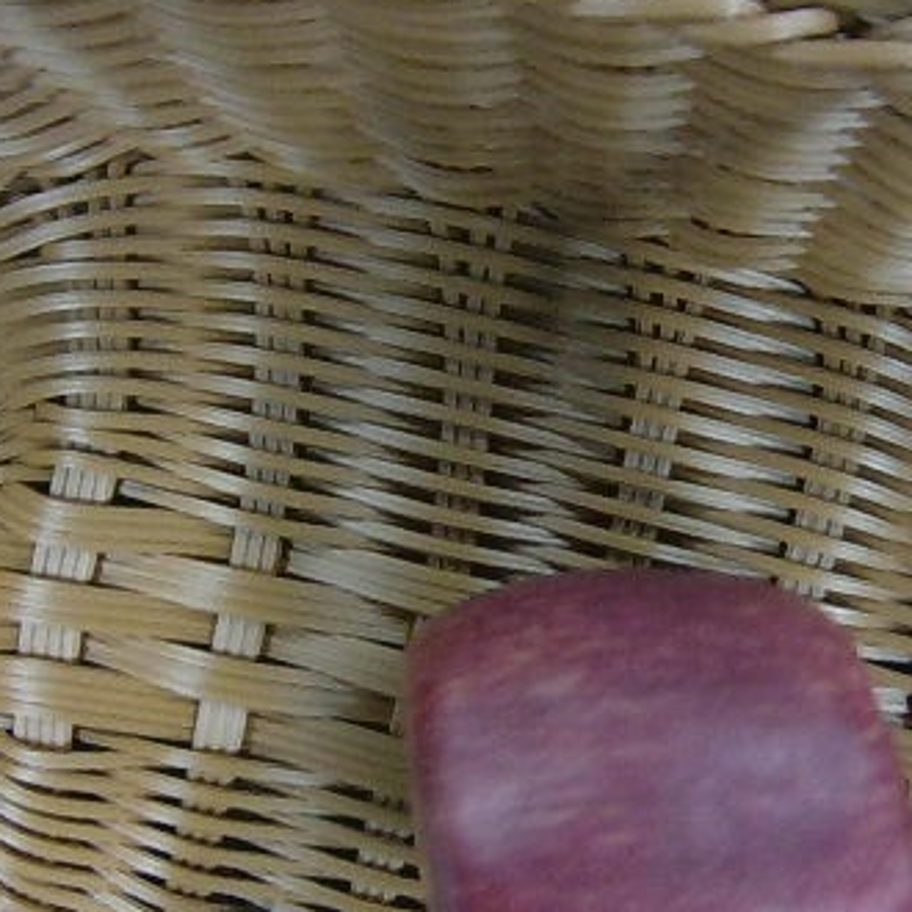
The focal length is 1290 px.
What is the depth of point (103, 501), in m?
0.226
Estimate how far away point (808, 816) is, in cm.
17.4
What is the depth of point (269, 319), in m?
0.219
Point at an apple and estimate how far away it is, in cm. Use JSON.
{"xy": [664, 822], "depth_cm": 17.1}
